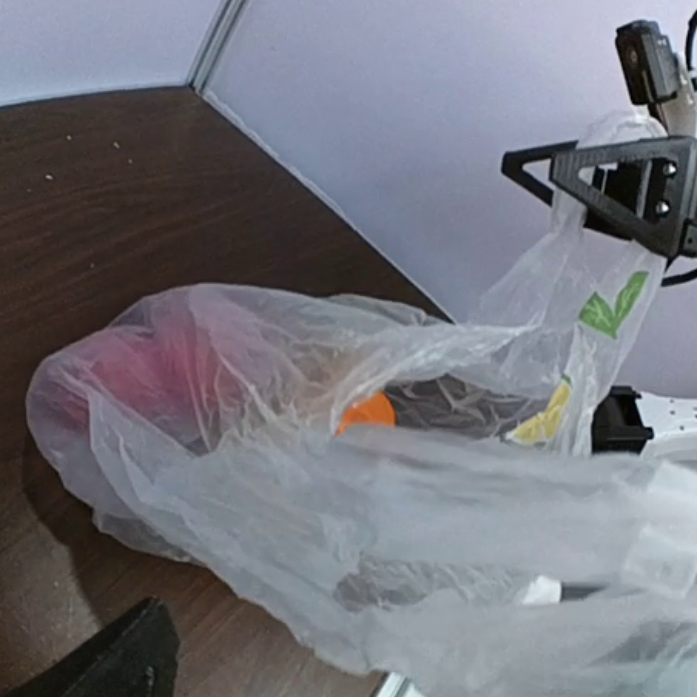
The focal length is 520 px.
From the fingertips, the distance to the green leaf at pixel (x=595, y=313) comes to 24 centimetres.
